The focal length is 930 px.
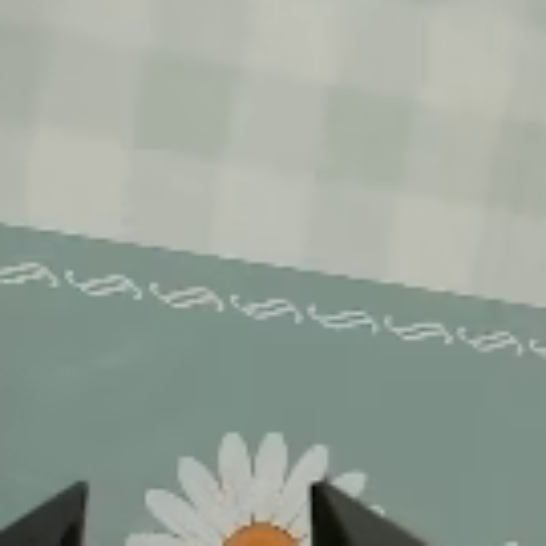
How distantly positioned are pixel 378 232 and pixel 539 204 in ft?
0.258

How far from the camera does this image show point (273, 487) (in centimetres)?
41.4

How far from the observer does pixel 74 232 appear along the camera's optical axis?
1.267 feet

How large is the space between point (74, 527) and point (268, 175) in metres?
0.255

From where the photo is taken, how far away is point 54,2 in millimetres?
379

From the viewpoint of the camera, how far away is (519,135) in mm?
434

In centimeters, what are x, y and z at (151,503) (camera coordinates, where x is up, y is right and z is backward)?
(-10.2, -5.3, -40.1)

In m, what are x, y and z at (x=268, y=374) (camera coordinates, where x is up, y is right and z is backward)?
(-0.045, -0.002, -0.411)

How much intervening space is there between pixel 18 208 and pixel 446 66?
19.7 centimetres

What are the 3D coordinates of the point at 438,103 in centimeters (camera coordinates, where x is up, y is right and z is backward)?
(7.4, 7.2, -42.2)

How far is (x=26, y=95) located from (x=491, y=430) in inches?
10.17

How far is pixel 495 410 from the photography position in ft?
1.445

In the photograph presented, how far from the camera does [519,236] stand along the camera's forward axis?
0.437 m

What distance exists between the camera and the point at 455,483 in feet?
1.436

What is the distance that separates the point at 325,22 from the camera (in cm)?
40.7

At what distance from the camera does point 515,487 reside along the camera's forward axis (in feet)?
1.464

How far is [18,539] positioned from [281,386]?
26.3cm

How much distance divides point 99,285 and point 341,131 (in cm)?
12.5
